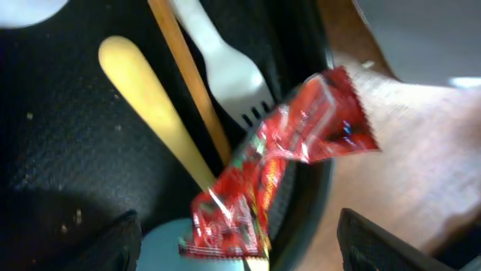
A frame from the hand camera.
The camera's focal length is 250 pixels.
The wooden chopstick at pixel [188, 83] vs. the red crinkled wrapper at pixel [282, 158]: which is farther from the gripper fingertips? wooden chopstick
Should the gripper move to the right or to the left in order to pull away from the yellow knife at pixel [150, 105]? right
Keeping the yellow knife at pixel [150, 105] where it is, which way must the white fork at pixel [225, 68] be moved to reach it, right or left? left
To land on the red crinkled wrapper at pixel [282, 158], should the white fork at pixel [225, 68] move up or down on screen? down
In the frame, which way do you look from the red crinkled wrapper at pixel [282, 158] to find the yellow knife at pixel [150, 105]: down or up? up
